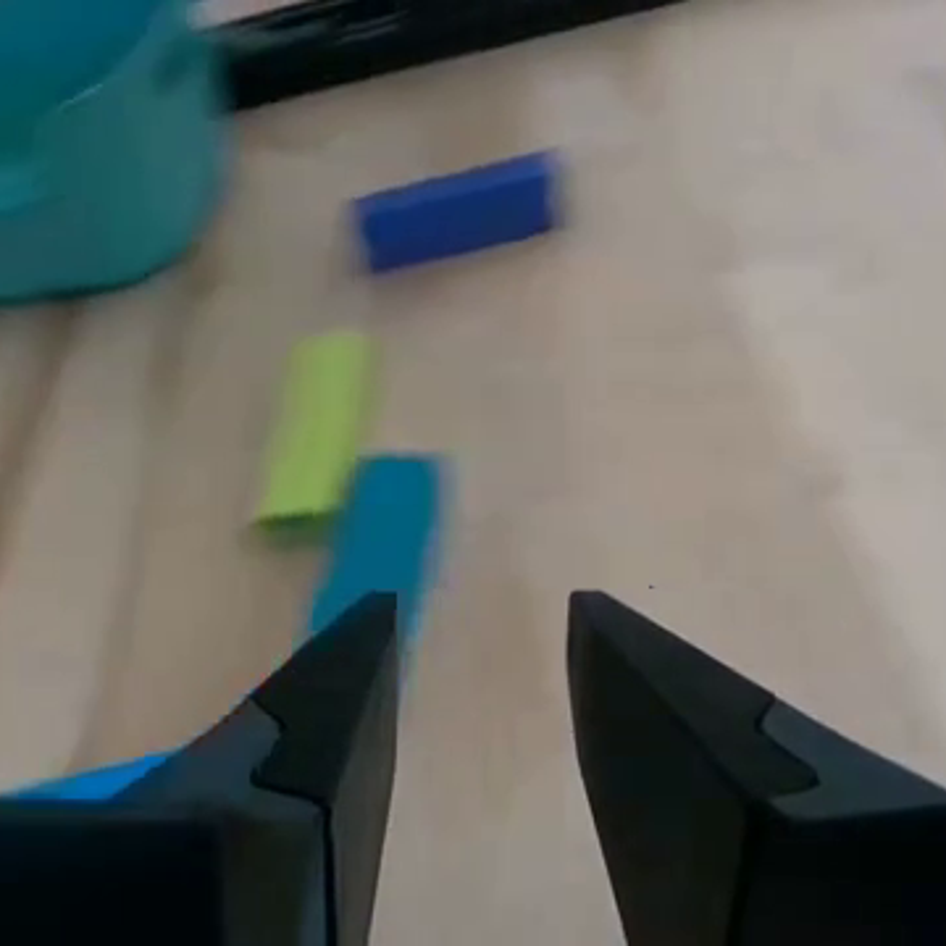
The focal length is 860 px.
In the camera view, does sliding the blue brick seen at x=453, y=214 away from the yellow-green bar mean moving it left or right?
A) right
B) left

A

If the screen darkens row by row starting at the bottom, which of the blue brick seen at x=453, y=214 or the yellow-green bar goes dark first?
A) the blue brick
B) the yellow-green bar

B

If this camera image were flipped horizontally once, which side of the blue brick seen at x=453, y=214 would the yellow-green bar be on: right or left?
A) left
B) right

B

